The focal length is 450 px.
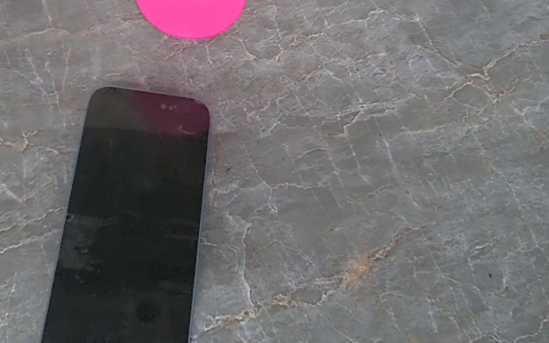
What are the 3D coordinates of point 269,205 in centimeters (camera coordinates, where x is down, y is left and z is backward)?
(1.7, 0.5, -26.0)

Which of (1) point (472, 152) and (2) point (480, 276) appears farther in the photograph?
(1) point (472, 152)

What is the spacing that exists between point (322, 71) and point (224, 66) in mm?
62

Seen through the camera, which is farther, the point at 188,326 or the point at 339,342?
the point at 339,342

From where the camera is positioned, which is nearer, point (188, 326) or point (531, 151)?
point (188, 326)

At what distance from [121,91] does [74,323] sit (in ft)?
0.384

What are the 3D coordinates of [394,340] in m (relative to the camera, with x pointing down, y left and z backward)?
(0.079, -0.056, -0.258)

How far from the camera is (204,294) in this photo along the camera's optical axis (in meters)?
0.236

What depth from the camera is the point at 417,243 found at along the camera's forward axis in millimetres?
278

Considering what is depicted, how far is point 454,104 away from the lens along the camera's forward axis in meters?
0.313

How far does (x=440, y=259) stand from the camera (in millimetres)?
279

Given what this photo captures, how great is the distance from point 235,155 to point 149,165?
52mm

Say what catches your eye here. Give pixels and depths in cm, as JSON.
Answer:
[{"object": "bare phone", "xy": [128, 245], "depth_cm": 22.2}]

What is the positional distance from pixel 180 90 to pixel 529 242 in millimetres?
212

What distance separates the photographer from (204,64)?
0.273m

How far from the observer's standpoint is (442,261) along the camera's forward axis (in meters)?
0.279

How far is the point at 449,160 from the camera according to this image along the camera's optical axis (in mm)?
299

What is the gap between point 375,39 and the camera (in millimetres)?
312
